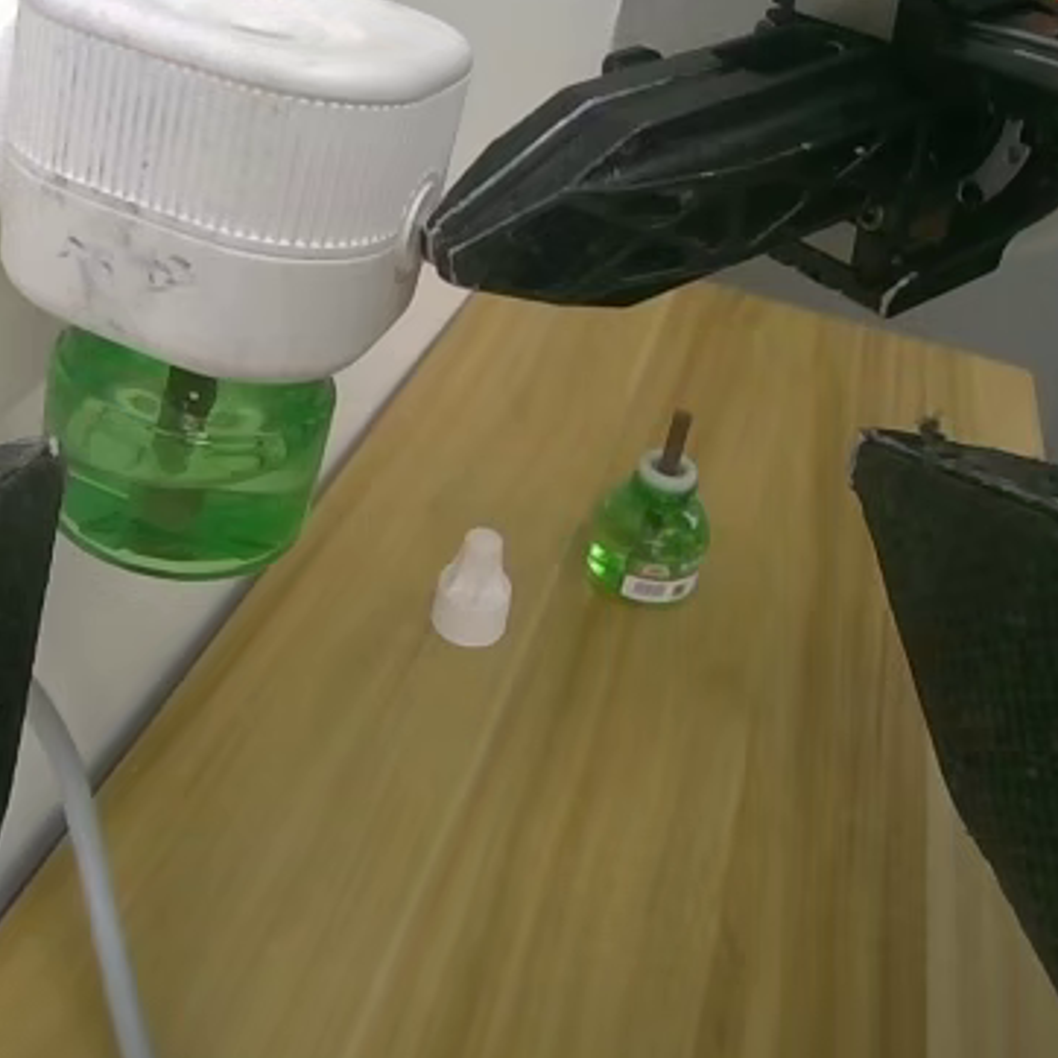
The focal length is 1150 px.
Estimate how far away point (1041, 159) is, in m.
0.172
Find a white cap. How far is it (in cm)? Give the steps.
Position in the image: (472, 588)
Edges: (472, 530), (472, 647)
Apparent size = 647 - 530 = 117 px
Actual size ≈ 4.3 cm
Distance = focal length × actual size / apparent size = 1150 × 4.3 / 117 = 42.3 cm
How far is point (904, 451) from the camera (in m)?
0.090
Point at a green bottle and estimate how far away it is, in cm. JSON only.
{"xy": [191, 472], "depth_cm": 16.1}
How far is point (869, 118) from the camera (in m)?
0.161
